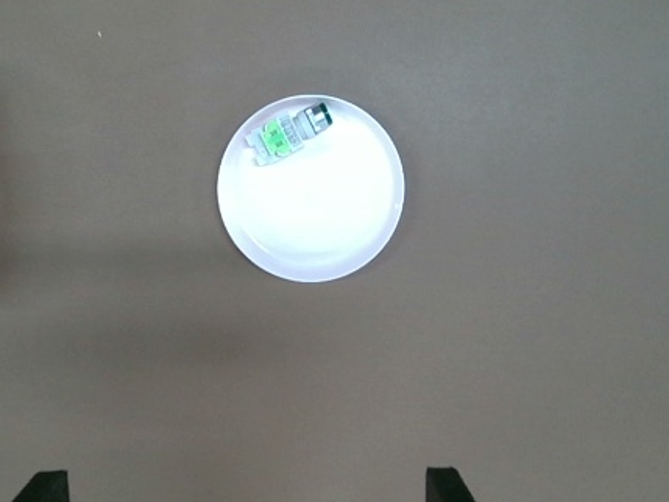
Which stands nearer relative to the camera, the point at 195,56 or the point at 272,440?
the point at 195,56

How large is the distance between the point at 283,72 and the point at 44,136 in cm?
25.3

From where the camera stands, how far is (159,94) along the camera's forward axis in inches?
23.46

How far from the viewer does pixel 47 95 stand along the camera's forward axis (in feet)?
1.940

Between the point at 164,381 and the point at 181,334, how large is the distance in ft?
0.186

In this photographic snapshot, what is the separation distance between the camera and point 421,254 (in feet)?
2.068

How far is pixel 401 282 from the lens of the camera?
2.079ft

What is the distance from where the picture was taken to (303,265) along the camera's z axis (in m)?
0.619

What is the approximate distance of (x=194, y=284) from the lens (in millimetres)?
626

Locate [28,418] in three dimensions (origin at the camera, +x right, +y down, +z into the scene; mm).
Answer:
(-340, 187, 642)

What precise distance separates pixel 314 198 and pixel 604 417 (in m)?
0.389

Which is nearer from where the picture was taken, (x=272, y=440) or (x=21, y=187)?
(x=21, y=187)

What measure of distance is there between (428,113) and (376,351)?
25.1 centimetres

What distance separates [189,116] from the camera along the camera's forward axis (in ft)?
1.969

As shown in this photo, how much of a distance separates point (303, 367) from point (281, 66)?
1.021ft

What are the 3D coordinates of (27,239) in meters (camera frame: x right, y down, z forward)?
(-0.324, -0.012, 0.612)

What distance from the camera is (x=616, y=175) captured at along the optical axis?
625 millimetres

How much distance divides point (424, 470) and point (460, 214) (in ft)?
0.926

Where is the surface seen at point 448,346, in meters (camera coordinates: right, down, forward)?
(0.119, 0.101, 0.646)

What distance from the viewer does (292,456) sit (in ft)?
2.161
